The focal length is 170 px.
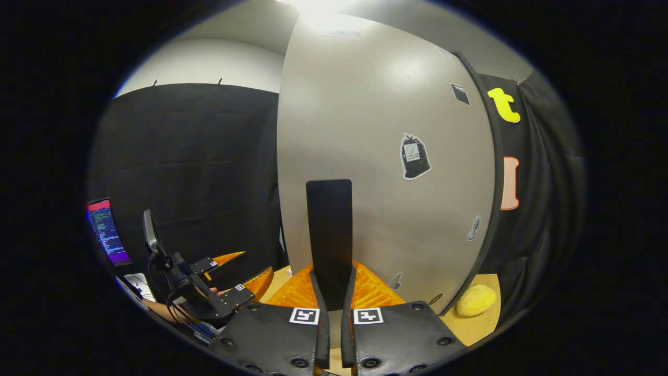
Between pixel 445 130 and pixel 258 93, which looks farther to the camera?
pixel 258 93

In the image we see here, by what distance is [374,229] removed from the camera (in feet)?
0.548

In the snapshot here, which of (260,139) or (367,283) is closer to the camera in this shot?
(367,283)

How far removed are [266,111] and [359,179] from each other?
0.941 meters

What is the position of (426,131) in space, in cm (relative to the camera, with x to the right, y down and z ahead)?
(10.0, -7.4, 14.9)

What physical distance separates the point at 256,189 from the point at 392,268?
855 mm

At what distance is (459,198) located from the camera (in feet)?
0.493

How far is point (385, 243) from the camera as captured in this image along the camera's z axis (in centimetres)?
16.6

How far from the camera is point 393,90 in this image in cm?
14.9

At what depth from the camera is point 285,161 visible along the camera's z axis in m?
0.169

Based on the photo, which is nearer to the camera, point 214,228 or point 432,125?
point 432,125

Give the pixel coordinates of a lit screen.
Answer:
[106,230]

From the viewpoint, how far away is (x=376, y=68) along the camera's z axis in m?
0.148

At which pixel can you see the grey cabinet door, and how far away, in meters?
(386, 115), 0.153 meters

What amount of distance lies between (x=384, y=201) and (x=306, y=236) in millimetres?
94

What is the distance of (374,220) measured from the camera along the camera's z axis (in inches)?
6.54

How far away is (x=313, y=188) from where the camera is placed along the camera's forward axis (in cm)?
12.7

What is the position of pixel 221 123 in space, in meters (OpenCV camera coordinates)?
(-0.588, -0.402, 0.643)

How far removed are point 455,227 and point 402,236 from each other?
0.229ft
